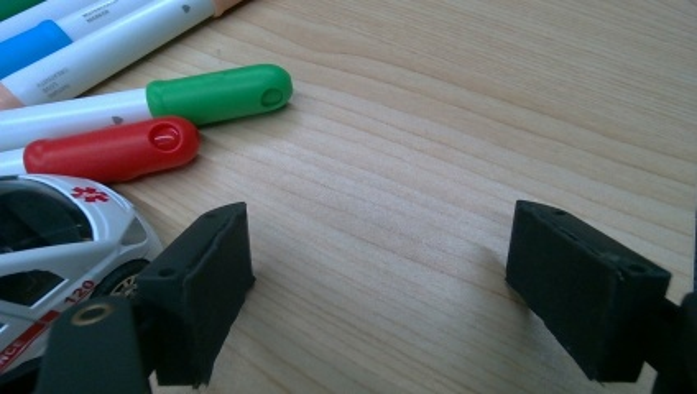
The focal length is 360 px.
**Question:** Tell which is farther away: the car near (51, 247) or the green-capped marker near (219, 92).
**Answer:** The green-capped marker

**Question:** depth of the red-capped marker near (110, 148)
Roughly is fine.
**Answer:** 11cm

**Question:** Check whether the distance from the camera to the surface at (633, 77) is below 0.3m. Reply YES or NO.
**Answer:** YES

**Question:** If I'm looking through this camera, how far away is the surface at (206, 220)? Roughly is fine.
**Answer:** 8cm

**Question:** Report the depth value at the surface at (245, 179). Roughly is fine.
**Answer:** 12cm

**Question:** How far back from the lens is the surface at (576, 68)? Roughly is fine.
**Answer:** 15cm

